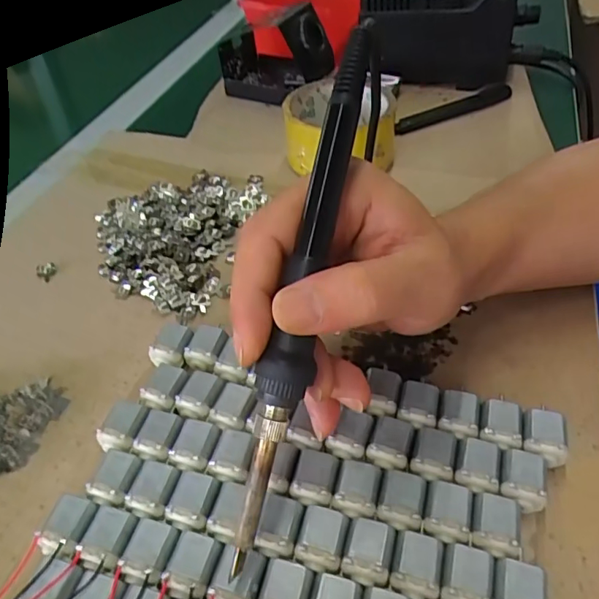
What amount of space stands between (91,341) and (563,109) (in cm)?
50.3

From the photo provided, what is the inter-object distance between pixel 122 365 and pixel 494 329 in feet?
0.70

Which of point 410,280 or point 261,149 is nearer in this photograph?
point 410,280

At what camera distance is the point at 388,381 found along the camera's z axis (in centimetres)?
26.6

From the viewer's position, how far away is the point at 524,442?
23.9 centimetres

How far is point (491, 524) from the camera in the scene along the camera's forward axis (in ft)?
0.69

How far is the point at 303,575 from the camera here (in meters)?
0.20

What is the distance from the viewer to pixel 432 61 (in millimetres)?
486

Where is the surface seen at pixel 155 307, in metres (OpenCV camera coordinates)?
(-0.089, 0.005, 0.322)

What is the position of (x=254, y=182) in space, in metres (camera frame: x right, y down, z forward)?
(-0.035, -0.092, 0.409)

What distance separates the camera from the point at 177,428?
250 millimetres

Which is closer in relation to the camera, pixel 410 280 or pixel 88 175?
pixel 410 280

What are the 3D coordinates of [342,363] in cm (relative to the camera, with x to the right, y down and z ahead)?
(1.9, 2.7, 22.3)

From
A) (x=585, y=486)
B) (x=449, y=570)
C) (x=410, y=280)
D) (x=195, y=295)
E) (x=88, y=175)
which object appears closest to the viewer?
(x=410, y=280)

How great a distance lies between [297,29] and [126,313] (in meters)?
0.30

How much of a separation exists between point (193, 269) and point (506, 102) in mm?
335

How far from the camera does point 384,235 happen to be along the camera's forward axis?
205 mm

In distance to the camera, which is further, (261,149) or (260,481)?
(261,149)

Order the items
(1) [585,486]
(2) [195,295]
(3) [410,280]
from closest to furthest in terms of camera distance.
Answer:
(3) [410,280] < (1) [585,486] < (2) [195,295]

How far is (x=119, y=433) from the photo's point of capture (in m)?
0.25

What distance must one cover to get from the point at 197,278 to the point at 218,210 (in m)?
0.07

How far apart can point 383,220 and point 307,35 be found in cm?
33.2

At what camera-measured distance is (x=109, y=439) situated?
247 millimetres
